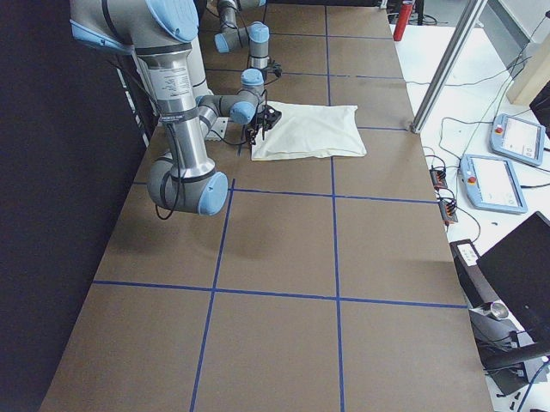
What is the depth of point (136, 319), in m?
0.97
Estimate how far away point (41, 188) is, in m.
0.84
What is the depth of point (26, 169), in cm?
77.6
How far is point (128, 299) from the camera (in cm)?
100.4
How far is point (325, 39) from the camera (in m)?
1.91
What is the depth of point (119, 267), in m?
1.06
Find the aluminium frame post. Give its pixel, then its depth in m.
(455, 51), 1.113 m
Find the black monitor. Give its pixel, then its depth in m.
(517, 269), 0.873 m
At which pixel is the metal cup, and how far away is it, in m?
(499, 311), 1.060 m
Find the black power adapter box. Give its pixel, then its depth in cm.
(477, 289), 107.0 cm
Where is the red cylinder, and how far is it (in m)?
(404, 18), 1.974 m
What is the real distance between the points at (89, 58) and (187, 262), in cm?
71.4
